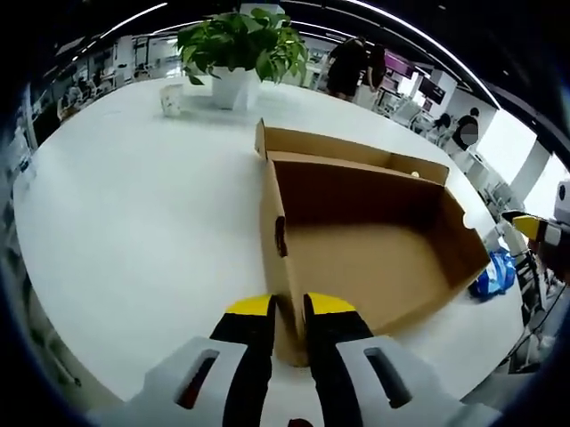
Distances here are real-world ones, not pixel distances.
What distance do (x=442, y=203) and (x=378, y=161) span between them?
0.166 metres

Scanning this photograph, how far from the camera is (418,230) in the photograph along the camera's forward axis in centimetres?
27.5

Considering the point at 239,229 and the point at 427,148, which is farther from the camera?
the point at 427,148

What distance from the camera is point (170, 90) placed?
1.090 ft

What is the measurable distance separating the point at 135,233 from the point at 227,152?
20.6 centimetres

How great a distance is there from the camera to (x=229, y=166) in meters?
0.282

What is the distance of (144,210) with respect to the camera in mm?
192

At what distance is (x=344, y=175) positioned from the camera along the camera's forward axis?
0.620 feet

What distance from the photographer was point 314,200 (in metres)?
0.204

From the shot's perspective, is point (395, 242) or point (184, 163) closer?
point (395, 242)

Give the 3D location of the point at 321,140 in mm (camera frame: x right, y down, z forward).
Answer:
(53, -125, 310)

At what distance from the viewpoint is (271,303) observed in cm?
9.5

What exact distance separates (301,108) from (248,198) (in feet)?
1.521

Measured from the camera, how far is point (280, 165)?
0.164 m

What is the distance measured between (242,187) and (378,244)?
0.665 ft

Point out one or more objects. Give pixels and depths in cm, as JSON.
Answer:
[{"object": "shoe box", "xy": [356, 240], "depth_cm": 22.8}]

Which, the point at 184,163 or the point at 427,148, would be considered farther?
the point at 427,148

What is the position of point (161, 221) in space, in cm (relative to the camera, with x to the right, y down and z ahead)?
(-15.9, 1.1, 19.1)
